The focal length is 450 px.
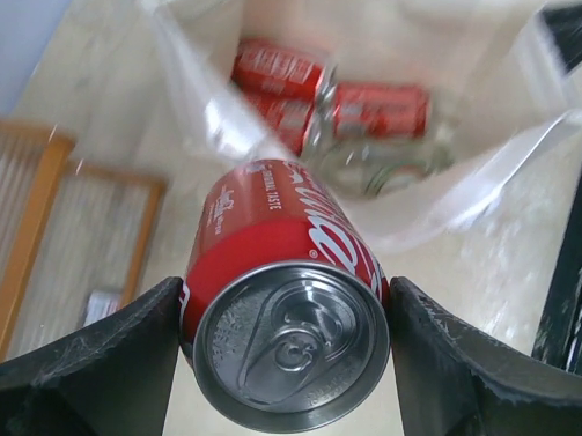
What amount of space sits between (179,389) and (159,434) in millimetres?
430

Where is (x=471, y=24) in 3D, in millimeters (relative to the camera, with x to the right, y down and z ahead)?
(165, -177, 398)

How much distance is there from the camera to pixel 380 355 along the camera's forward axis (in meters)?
0.124

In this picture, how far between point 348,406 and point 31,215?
36.9cm

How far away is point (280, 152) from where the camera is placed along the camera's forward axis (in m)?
0.286

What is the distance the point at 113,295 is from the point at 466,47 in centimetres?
46.4

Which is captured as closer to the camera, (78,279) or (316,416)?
(316,416)

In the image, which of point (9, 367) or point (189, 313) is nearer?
point (9, 367)

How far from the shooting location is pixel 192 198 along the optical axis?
55.6cm

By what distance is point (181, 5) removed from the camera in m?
0.268

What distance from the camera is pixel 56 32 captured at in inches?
24.09

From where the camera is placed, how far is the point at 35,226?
1.308ft

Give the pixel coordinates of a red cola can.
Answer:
[281,233]

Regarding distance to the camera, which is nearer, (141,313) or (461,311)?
(141,313)

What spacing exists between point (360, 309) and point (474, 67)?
397 millimetres

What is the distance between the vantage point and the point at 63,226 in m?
0.559

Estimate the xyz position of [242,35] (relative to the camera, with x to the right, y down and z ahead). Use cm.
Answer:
(-5.8, -21.7, 53.3)

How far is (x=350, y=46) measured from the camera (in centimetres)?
52.0
